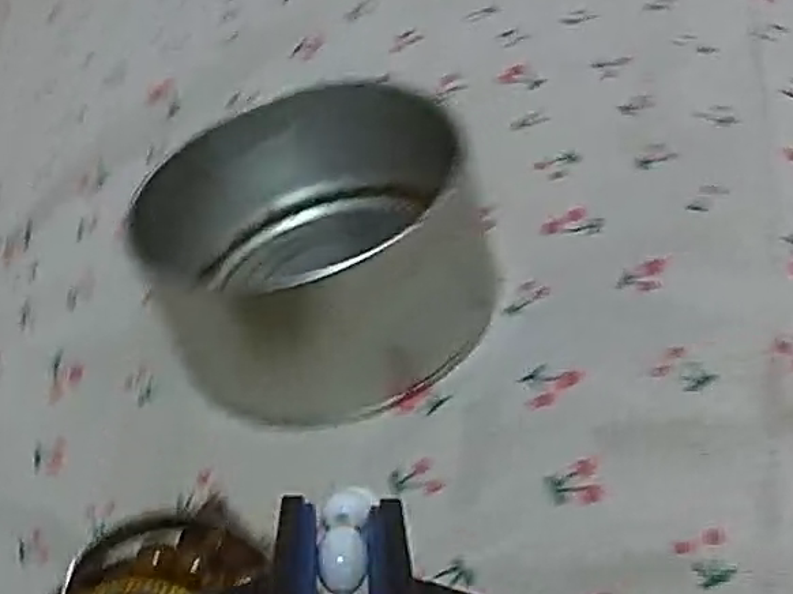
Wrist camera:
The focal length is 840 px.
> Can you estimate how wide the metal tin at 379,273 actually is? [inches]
4
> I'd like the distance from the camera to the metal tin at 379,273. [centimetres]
21
